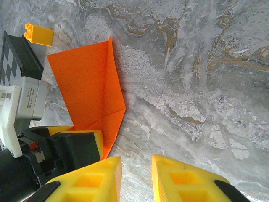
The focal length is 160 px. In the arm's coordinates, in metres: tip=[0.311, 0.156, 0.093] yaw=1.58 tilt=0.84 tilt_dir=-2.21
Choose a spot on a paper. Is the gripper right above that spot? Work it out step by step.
Paper: at (88, 84)
Spot straight below the gripper: (192, 139)
Gap right in the picture ≈ -0.127 m
Gap up in the picture ≈ 0.061 m
Picture right, in the arm's axes = (cos(yaw), sin(yaw)) = (cos(1.58), sin(1.58)) = (-0.009, 1.000)
Picture up, in the arm's axes = (-sin(yaw), cos(yaw)) = (-1.000, -0.009)
Move = gap right × picture right + gap up × picture up = -0.127 × (-0.009, 1.000) + 0.061 × (-1.000, -0.009) = (-0.060, -0.128) m
New position = tip + move = (0.311, 0.156) + (-0.060, -0.128) = (0.251, 0.028) m
Distance to move = √((-0.060)² + (-0.128)²) = 0.141 m
Lined up (within 0.02 m)? 0.141 ≥ 0.02, so no
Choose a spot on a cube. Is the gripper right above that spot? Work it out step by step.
Cube: at (38, 33)
Spot straight below the gripper: (192, 139)
Gap right in the picture ≈ -0.283 m
Gap up in the picture ≈ 0.175 m
Picture right, in the arm's axes = (cos(yaw), sin(yaw)) = (cos(1.58), sin(1.58)) = (-0.009, 1.000)
Picture up, in the arm's axes = (-sin(yaw), cos(yaw)) = (-1.000, -0.009)
Move = gap right × picture right + gap up × picture up = -0.283 × (-0.009, 1.000) + 0.175 × (-1.000, -0.009) = (-0.172, -0.285) m
New position = tip + move = (0.311, 0.156) + (-0.172, -0.285) = (0.139, -0.129) m
Distance to move = √((-0.172)² + (-0.285)²) = 0.333 m
Lined up (within 0.02 m)? 0.333 ≥ 0.02, so no
